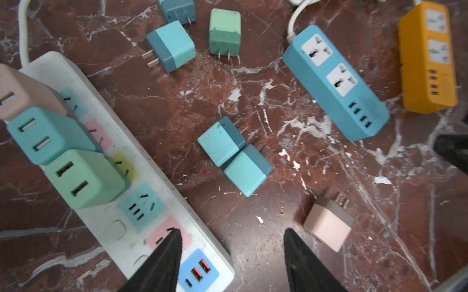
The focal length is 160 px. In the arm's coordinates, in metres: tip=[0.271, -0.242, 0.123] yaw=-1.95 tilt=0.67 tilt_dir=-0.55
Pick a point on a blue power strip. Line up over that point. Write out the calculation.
Blue power strip: at (355, 108)
Spot straight below the gripper: (220, 206)
Gap right in the picture ~ 0.171 m
Gap up in the picture ~ 0.116 m
Picture right, in the arm's axes = (cos(yaw), sin(yaw)) = (cos(-1.95), sin(-1.95)) = (-0.370, -0.929)
Picture up, in the arm's axes = (-sin(yaw), cos(yaw)) = (0.929, -0.370)
Move = gap right * picture right + gap up * picture up = 0.171 * (-0.370, -0.929) + 0.116 * (0.929, -0.370) = (0.044, -0.202) m
Target = tip + move = (0.271, -0.242) + (0.044, -0.202) = (0.315, -0.444) m
Length of the move = sqrt(0.044**2 + (-0.202)**2) = 0.207 m
Already lined up (within 0.02 m)? 0.207 >= 0.02, so no
